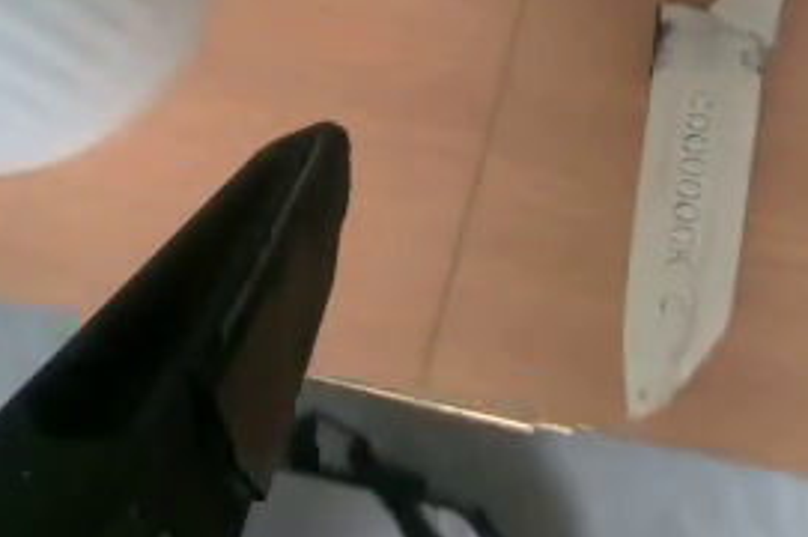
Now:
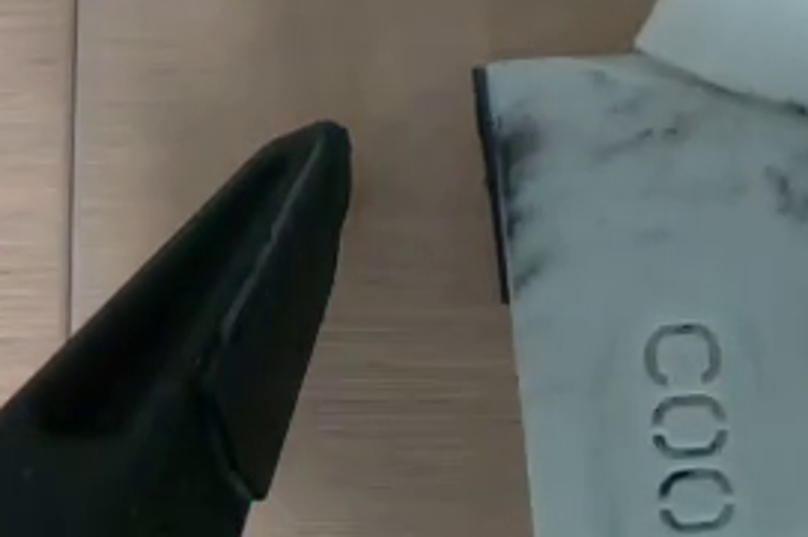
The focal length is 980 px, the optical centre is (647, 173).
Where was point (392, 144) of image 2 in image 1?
[632, 33]
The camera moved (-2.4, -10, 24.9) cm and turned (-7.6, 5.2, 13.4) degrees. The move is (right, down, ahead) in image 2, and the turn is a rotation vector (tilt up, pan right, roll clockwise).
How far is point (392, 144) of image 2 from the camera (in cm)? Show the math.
Match in image 1: (632, 33)
Lens distortion: small
Without the rotation = (632, 33) rotated by (7.6, -5.2, -13.4) degrees = (493, -85)
Parallax in y = -85 − 144 = -229 px
Pixels from centre = -85 − 173 = -258 px
Depth = (focal length × move down − pixels from centre × move ahead) / parallax = (980 × (-10) − (-258) × 24.9) / (-229) = (-9800 − (-6424.2)) / (-229) = -3375.8 / (-229) = 14.7 cm
